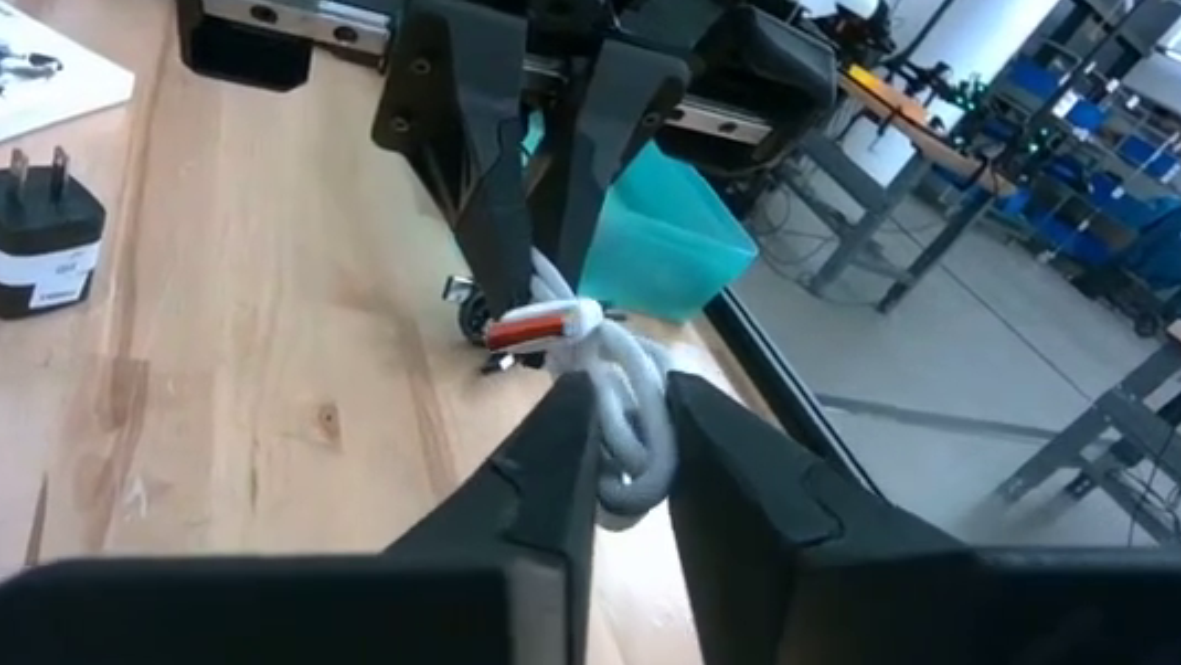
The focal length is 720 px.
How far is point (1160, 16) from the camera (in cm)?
418.5
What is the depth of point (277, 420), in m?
0.256
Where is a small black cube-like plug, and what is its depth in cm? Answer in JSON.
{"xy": [32, 217], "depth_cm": 22.1}
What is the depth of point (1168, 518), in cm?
232.8
